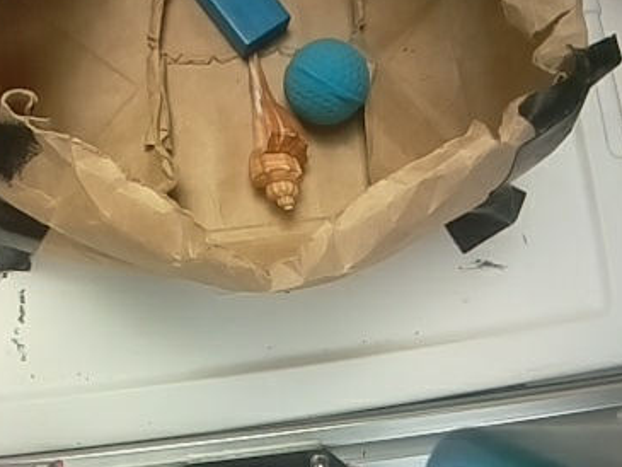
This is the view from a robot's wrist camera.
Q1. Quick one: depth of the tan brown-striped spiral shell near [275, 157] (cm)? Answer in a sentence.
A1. In this image, the depth of the tan brown-striped spiral shell near [275, 157] is roughly 27.0 centimetres.

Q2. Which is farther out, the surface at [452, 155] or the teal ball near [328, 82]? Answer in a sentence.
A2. Ranking the surface at [452, 155] and the teal ball near [328, 82] by depth, the farther comes out as the teal ball near [328, 82].

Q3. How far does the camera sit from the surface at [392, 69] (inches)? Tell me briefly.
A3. The surface at [392, 69] is at a depth of 12.3 inches.

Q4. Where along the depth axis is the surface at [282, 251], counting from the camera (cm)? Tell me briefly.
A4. The surface at [282, 251] sits 27.9 centimetres from the camera.

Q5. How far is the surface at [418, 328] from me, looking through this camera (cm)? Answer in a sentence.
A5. The z-distance from the camera to the surface at [418, 328] is 29.3 centimetres.

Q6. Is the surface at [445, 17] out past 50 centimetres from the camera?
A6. no

